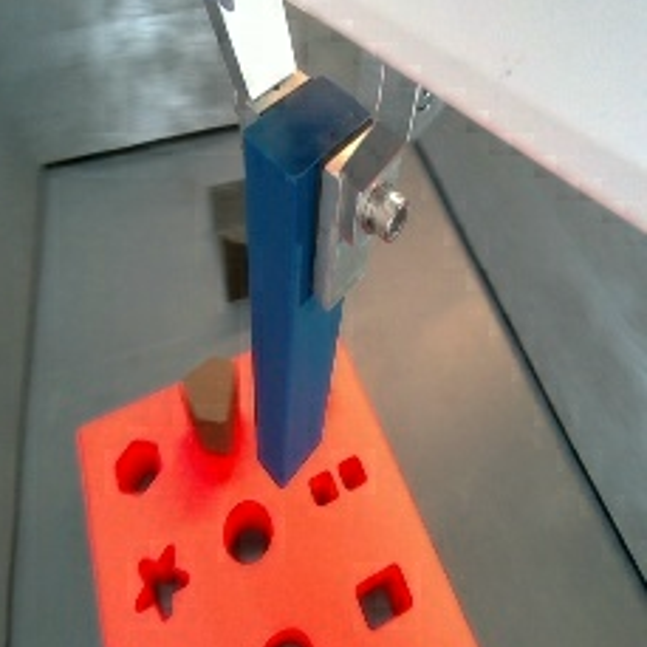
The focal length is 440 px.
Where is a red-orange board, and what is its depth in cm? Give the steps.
Pixel: (346, 538)
Edges: (94, 554), (417, 514)
Size in pixels = sqrt((417 - 94)^2 + (554 - 514)^2) = 325 px
True size ≈ 23.8 cm
Distance from the camera = focal length * true size / size in pixels = 440 * 23.8 / 325 = 32.2 cm
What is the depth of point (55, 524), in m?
0.377
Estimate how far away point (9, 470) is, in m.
0.389
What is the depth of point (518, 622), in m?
0.344
